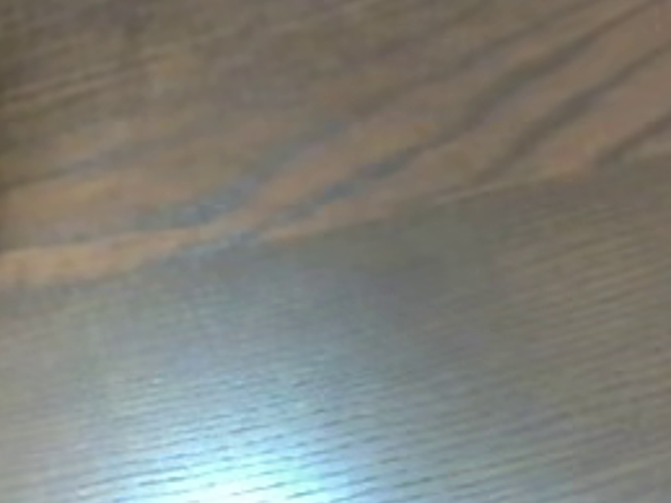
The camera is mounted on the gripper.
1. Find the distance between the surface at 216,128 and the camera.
Somewhere near 0.352 m.
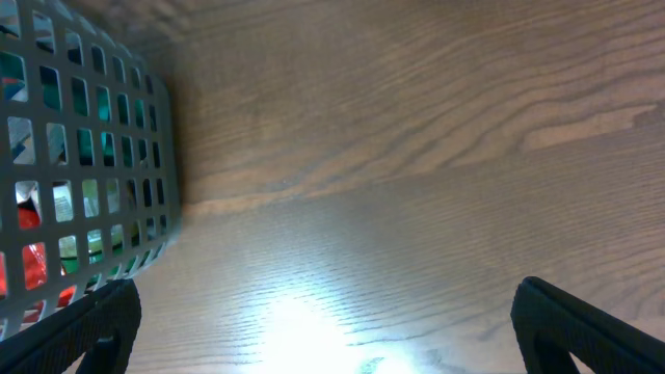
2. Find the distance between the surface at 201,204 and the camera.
Somewhere near 0.375 m.
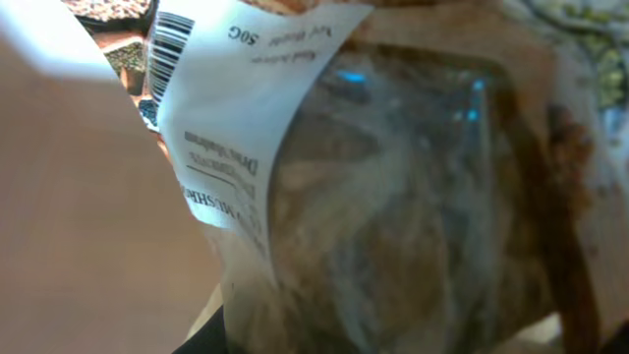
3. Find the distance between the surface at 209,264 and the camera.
Somewhere near 0.411 m.
